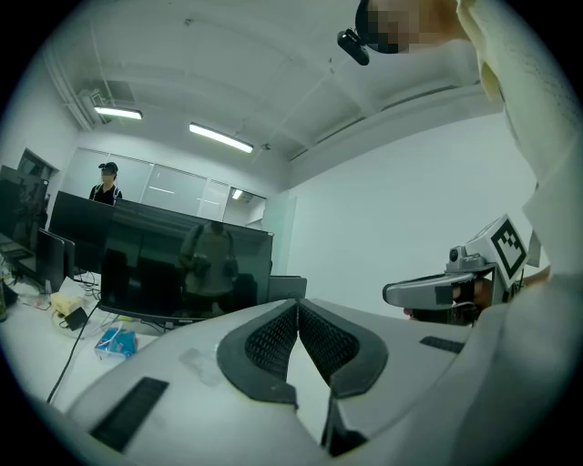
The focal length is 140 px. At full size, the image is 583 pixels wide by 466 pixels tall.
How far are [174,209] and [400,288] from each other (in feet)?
10.342

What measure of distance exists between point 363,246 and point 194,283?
1504 millimetres

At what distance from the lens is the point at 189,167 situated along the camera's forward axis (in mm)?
2251

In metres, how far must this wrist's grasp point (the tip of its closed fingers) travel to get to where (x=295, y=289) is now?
0.664

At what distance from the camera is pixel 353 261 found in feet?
4.788

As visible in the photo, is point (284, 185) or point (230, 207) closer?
point (230, 207)

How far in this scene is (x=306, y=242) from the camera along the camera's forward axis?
2.152 metres

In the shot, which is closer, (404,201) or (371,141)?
(404,201)

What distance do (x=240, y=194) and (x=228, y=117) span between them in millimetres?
1685

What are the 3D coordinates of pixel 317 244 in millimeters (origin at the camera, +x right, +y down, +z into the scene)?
(346, 178, 1962)

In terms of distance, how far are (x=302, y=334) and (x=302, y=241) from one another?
213.3 centimetres

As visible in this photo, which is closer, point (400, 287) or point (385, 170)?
point (400, 287)

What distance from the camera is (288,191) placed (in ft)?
9.252

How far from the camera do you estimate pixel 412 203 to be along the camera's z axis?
1.079 metres

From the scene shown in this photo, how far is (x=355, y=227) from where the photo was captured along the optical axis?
1.541 metres

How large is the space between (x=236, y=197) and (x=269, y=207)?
2.644ft

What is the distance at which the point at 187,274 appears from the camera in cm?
37.2

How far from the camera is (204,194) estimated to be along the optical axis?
2.458 meters

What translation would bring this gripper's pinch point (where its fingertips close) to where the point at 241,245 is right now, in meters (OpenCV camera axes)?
(-0.206, -0.003, 0.394)

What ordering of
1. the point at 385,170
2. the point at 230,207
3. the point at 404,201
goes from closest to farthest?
the point at 404,201 → the point at 385,170 → the point at 230,207

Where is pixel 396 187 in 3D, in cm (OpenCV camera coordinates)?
(110.1, -47.4, 122.8)

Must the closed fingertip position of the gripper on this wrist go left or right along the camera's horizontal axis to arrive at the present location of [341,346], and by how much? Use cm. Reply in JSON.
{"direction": "right", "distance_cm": 1.8}

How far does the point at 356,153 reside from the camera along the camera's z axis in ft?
6.000

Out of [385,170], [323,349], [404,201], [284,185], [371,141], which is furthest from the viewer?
[284,185]

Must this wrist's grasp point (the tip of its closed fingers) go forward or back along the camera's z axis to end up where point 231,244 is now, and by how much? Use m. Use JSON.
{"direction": "forward", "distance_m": 0.371}

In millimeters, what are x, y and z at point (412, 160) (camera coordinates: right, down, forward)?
(1286, -779, 1111)

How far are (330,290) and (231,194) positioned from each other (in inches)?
109.69
